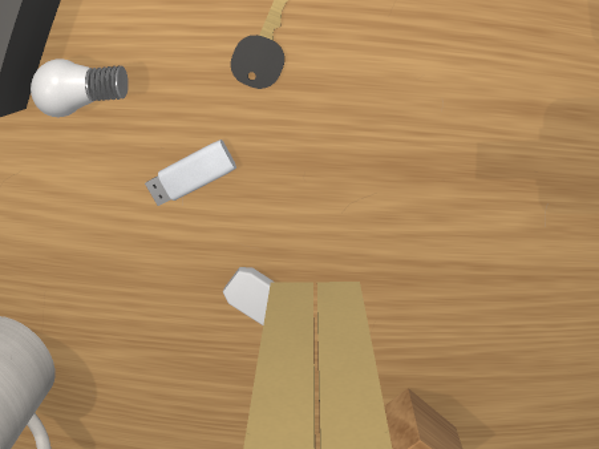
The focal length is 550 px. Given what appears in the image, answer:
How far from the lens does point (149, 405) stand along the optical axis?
336 mm

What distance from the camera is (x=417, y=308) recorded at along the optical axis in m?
0.30

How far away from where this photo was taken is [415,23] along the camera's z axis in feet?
0.82

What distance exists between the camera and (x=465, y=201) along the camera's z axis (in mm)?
282

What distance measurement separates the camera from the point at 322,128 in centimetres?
27.1

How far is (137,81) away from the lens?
0.27 metres

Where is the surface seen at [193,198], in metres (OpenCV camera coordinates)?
(-0.056, -0.013, 0.286)

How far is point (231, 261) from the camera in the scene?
0.30 meters

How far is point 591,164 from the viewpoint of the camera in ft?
0.89
